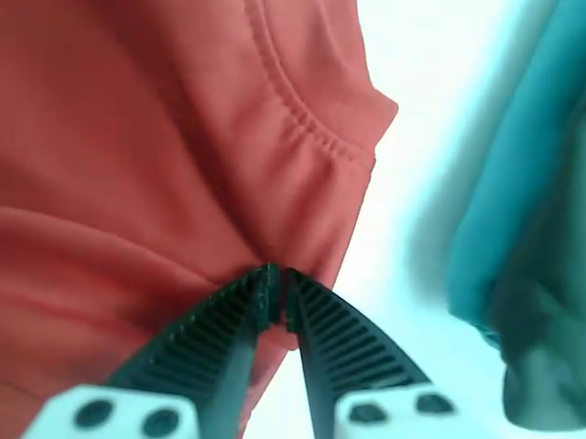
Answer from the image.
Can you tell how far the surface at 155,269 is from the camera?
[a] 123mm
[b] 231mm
a

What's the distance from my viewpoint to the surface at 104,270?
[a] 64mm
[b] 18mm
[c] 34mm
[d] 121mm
d

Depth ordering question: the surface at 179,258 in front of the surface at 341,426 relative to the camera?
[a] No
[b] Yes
a

